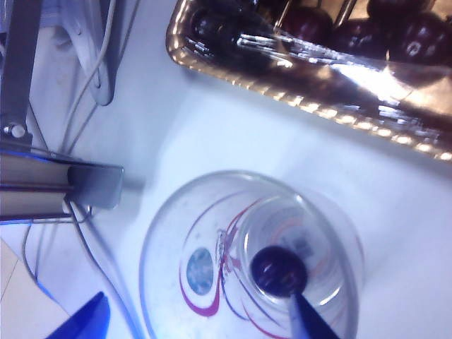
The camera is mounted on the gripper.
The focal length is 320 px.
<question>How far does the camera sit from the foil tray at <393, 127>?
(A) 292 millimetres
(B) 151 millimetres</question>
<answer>B</answer>
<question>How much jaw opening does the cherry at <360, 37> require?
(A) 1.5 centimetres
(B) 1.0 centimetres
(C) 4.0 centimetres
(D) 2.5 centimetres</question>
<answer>D</answer>
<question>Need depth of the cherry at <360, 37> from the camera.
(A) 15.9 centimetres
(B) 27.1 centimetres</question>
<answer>A</answer>
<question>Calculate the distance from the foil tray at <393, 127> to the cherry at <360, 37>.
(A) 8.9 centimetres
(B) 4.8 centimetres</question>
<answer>B</answer>
